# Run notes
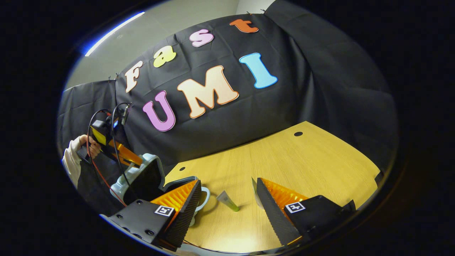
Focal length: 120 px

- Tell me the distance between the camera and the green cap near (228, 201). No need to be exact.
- 10 in.
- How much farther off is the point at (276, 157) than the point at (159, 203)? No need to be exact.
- 17 in.
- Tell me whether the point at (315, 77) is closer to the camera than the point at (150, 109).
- Yes.
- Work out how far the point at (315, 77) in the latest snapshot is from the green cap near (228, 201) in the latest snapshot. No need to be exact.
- 40 in.
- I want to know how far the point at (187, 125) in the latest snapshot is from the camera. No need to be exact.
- 30 in.
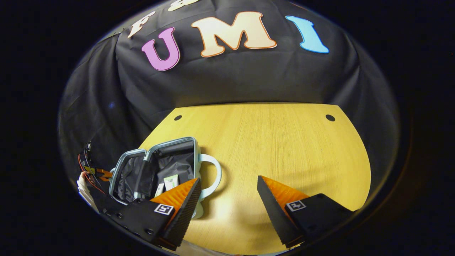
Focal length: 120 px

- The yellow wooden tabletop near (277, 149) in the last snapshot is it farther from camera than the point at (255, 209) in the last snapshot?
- Yes.
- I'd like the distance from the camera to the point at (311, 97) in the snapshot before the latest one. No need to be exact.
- 25 in.
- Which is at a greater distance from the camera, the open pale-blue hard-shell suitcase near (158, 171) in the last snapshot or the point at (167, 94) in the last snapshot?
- The point at (167, 94) in the last snapshot.
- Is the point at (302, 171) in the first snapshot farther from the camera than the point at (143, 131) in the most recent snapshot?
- No.
